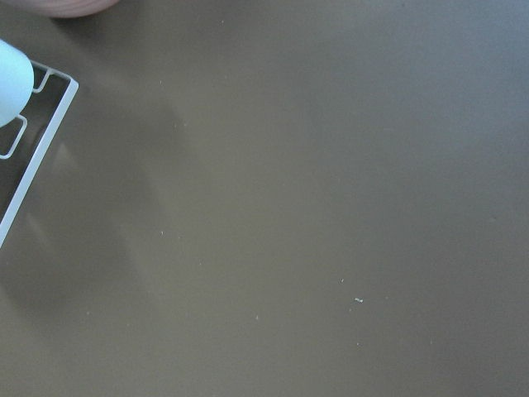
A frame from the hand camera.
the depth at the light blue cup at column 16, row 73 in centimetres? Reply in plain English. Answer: The light blue cup at column 16, row 73 appears at a camera distance of 27.6 centimeters.
